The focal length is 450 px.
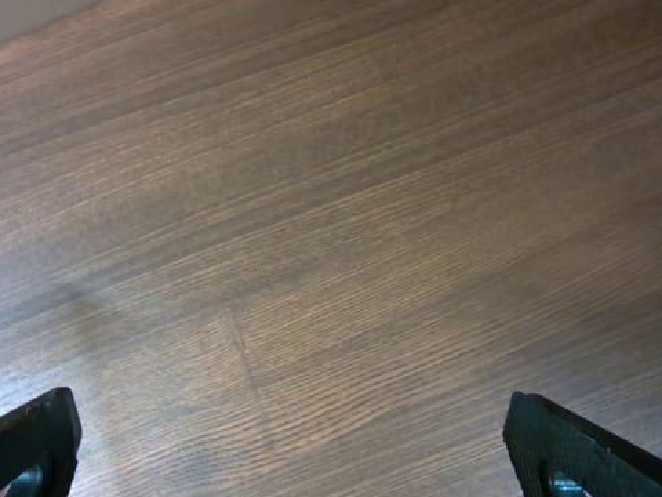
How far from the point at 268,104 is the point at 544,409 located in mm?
305

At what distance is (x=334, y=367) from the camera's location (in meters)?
0.286

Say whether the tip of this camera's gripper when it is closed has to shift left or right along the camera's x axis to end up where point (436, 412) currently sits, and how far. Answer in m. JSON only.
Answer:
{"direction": "right", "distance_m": 0.071}

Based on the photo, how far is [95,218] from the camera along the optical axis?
314 mm

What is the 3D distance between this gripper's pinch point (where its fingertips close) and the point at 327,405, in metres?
0.196

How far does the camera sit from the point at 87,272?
11.92 inches

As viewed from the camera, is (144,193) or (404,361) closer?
(404,361)

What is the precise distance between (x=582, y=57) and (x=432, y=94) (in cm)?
12.1

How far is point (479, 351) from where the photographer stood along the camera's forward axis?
0.951 feet

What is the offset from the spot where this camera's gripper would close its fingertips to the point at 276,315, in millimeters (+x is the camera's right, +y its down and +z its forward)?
(-30, 10, 201)

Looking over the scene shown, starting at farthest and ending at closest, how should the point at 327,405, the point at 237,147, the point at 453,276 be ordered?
the point at 237,147, the point at 453,276, the point at 327,405

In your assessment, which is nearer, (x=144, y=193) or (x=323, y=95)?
(x=144, y=193)

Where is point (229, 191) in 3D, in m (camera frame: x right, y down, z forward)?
(-0.074, -0.041, 0.321)

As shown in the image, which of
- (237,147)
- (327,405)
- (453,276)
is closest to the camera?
(327,405)

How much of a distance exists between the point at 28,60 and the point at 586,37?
1.481 ft

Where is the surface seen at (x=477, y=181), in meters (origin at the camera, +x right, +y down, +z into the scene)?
(0.103, -0.047, 0.323)

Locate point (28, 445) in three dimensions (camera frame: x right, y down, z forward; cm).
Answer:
(-5.2, 3.4, 7.3)

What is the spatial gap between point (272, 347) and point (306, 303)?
3.6cm

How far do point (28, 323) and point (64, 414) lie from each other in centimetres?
25.9

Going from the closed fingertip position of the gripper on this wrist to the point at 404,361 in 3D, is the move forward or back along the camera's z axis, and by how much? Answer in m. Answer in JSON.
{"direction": "forward", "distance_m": 0.193}

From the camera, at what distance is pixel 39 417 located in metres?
0.077

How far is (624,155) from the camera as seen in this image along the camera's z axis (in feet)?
1.080

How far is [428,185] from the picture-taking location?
32.2 centimetres

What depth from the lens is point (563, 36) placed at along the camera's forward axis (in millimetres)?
359

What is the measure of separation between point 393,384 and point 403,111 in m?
0.197

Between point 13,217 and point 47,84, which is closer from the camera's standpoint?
point 13,217

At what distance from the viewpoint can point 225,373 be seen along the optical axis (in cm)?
28.5
